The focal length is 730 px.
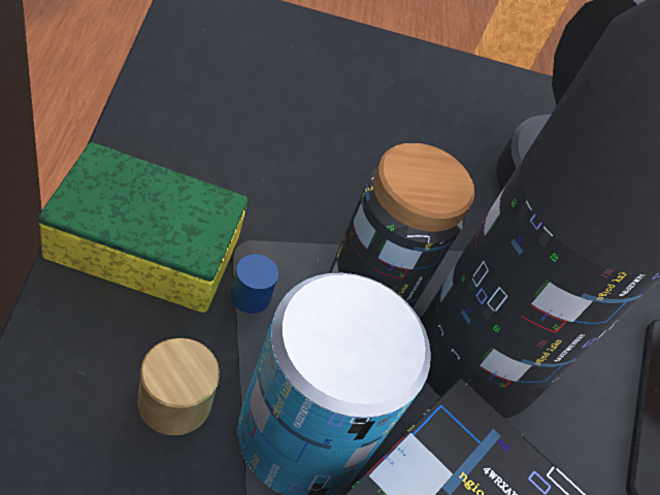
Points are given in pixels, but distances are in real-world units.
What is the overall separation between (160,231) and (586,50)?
0.30 m

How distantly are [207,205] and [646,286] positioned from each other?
24.9 centimetres

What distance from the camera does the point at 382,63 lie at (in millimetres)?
642

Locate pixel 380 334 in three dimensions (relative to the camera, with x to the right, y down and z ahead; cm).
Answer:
(2.3, 3.9, 32.7)

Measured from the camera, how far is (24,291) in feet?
1.39

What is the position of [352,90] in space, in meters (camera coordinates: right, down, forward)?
(0.019, -0.132, 0.609)

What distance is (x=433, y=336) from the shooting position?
1.421 ft

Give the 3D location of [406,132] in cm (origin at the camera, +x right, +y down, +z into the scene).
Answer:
(6.3, -9.4, 59.3)

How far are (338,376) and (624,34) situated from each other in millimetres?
180

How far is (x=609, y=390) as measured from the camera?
480mm

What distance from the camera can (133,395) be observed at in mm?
400

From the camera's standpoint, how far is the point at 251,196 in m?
0.51

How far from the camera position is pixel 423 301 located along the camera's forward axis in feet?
1.60

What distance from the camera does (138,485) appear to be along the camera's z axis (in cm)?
37.2

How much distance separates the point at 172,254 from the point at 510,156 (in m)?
0.28

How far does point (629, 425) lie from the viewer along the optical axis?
0.47 m

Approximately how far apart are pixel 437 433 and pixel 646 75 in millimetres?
191
